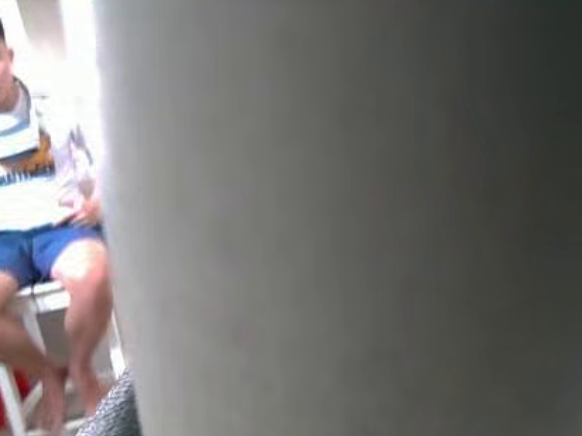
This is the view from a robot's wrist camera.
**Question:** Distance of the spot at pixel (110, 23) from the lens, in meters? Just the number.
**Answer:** 0.049

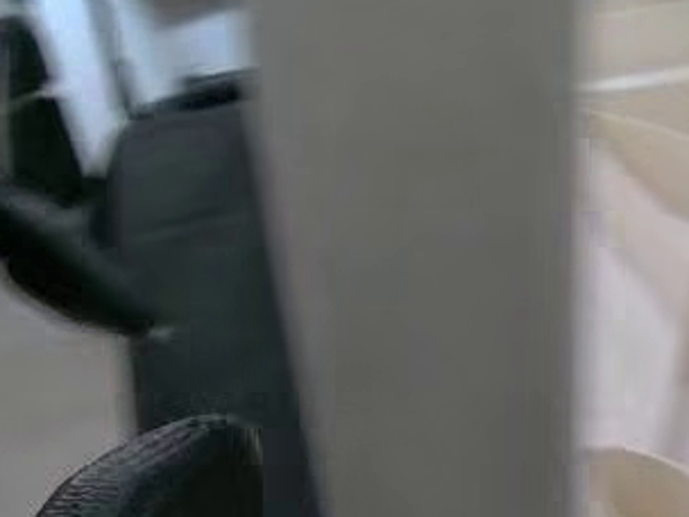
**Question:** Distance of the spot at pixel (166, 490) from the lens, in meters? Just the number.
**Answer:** 0.077

